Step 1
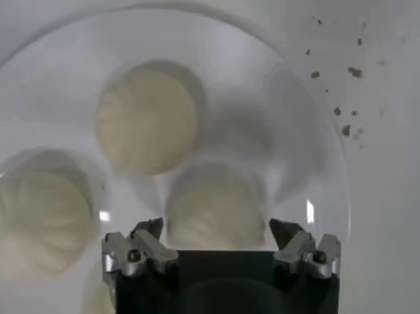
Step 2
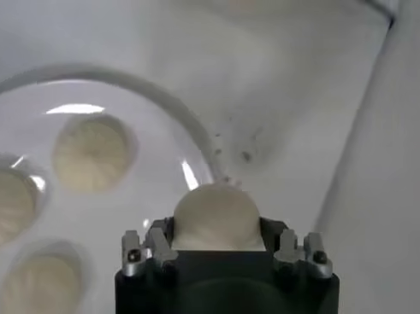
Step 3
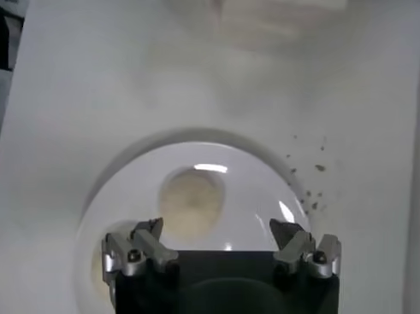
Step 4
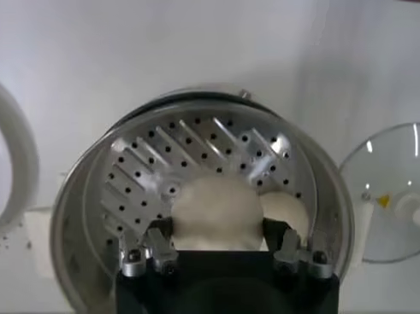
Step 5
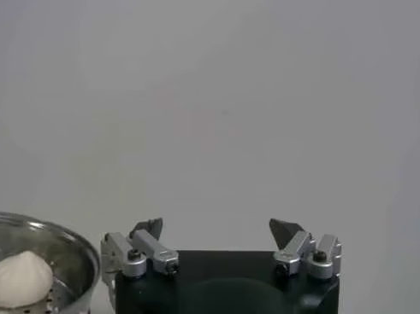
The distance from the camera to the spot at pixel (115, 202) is 0.554 m.
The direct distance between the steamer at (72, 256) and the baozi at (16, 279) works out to 0.068 m.
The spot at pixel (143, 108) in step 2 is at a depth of 0.370 m.
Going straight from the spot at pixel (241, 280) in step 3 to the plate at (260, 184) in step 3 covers 0.256 m.
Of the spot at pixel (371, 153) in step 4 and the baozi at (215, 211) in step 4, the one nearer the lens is the baozi at (215, 211) in step 4.
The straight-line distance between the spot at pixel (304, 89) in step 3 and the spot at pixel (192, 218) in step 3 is 0.254 m.
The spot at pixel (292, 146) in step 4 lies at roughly 0.321 m from the camera.
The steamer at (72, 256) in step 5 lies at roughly 0.378 m from the camera.
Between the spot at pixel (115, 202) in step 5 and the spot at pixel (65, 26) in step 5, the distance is 0.452 m.
